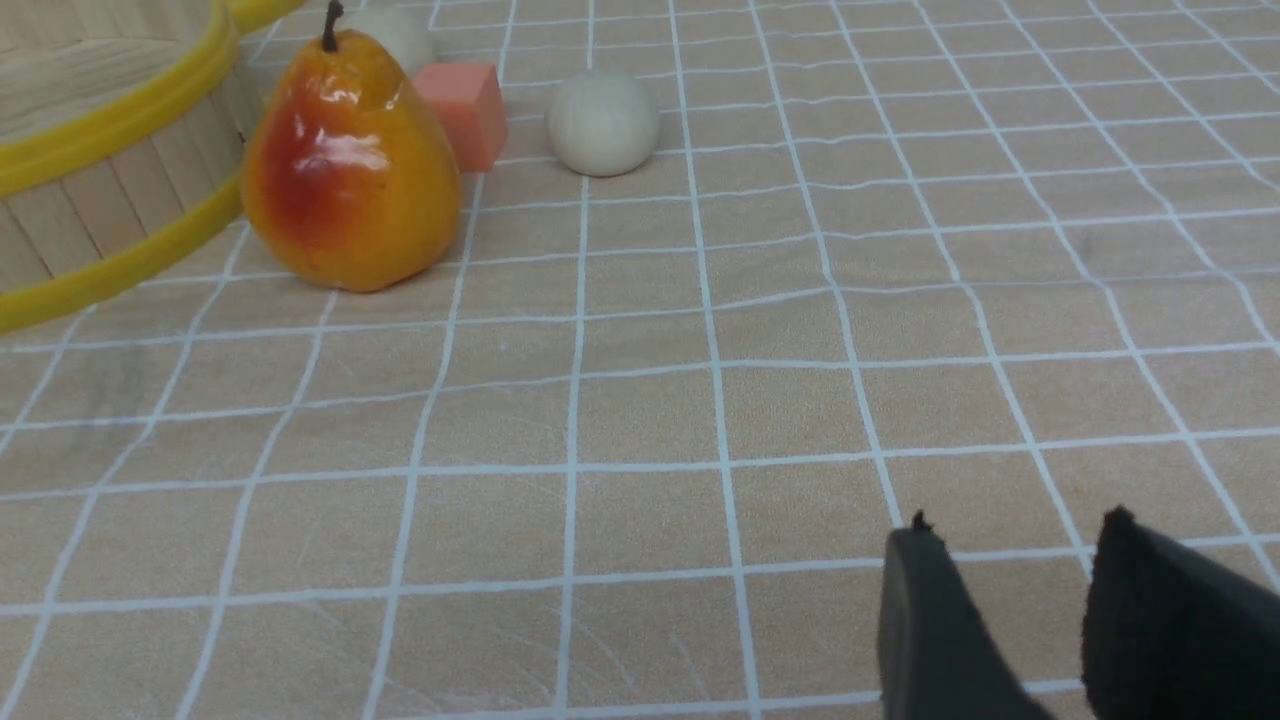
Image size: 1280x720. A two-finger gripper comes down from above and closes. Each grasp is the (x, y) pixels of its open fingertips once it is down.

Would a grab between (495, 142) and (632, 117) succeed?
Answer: No

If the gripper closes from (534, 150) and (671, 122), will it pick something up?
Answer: Yes

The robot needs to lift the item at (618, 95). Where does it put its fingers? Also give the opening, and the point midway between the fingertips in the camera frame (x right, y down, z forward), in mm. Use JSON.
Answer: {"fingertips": [[526, 147], [683, 133]], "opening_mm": 73, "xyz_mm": [-25, -110, 422]}

